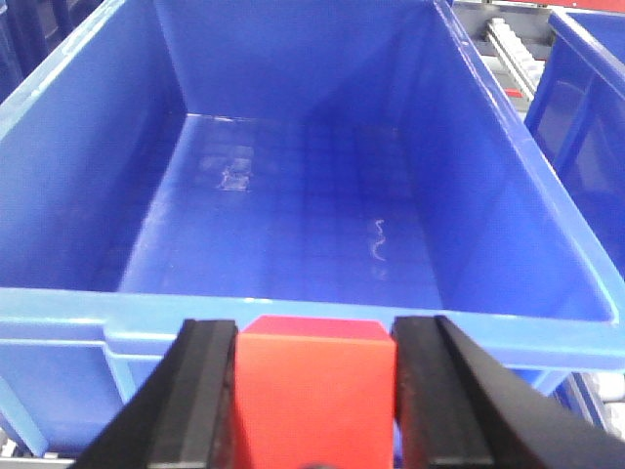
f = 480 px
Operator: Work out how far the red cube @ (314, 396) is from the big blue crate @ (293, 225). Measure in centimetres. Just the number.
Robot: 40.1
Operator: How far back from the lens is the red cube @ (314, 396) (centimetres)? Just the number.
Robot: 9.4
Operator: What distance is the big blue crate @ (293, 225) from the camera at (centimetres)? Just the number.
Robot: 49.4
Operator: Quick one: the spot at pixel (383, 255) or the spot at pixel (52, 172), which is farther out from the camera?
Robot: spot at pixel (383, 255)
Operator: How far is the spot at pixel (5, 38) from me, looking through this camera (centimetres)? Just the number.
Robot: 51.3
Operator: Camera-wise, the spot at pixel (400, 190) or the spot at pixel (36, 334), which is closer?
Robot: spot at pixel (36, 334)
